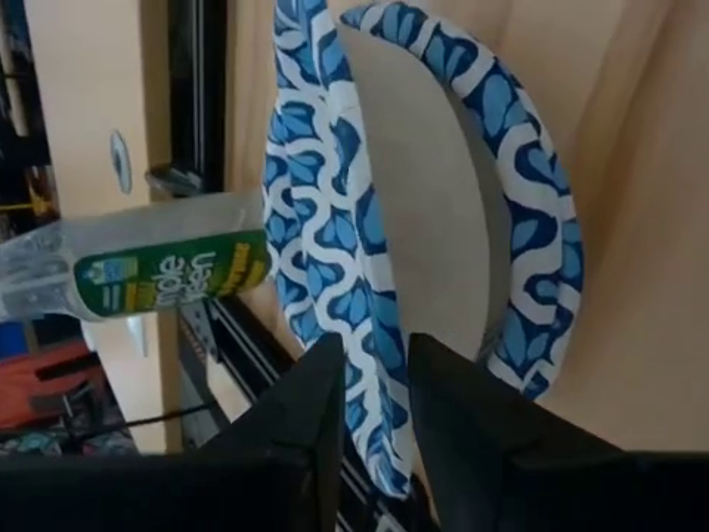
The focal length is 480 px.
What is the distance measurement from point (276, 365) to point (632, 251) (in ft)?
0.934

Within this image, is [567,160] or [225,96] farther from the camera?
[225,96]

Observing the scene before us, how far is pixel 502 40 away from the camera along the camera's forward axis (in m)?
0.195

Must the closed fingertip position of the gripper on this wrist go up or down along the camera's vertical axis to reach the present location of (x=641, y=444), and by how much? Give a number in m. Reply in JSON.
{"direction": "down", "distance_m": 0.047}

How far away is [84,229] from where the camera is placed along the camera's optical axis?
277 mm

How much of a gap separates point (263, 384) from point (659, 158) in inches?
13.43

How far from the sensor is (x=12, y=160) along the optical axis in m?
2.543

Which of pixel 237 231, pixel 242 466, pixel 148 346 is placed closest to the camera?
pixel 242 466

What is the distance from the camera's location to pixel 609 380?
188 mm

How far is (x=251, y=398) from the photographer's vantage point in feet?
1.425

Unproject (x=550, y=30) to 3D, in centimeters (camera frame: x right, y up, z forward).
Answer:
(7.3, 8.8, 17.9)

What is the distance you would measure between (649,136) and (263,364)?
12.69 inches

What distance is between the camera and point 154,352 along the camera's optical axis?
2.122 feet

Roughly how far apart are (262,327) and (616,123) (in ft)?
1.073

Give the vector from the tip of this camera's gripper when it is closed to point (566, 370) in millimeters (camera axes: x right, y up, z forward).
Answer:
(82, -23, 92)

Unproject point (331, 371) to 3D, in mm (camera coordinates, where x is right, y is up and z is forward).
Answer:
(-4, -18, 82)

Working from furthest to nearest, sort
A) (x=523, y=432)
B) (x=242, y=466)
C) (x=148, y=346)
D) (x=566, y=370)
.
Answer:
(x=148, y=346) → (x=566, y=370) → (x=523, y=432) → (x=242, y=466)

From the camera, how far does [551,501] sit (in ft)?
0.164

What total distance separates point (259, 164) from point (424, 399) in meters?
0.314

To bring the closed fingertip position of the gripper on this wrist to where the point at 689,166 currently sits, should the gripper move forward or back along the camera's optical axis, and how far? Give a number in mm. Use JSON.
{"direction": "forward", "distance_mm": 44}

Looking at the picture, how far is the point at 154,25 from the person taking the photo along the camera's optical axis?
0.421m

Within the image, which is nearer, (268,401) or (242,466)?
(242,466)

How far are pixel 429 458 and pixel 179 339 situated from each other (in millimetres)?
598

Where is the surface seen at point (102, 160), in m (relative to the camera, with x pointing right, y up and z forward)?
(-0.350, 0.147, 0.651)

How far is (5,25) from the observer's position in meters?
2.115

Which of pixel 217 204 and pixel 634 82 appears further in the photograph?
pixel 217 204

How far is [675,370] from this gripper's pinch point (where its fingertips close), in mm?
121
